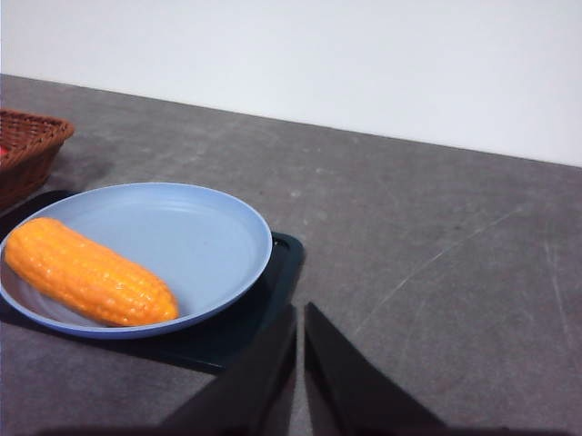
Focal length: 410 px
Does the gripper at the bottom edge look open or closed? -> Closed, or nearly so
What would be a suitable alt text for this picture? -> A toy corn cob rests on a light blue plate over a black tray on a dark gray tabletop.
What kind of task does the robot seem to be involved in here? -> Tabletop pick-and-place with toy food
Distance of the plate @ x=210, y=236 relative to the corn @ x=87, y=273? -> roughly 12.3 cm
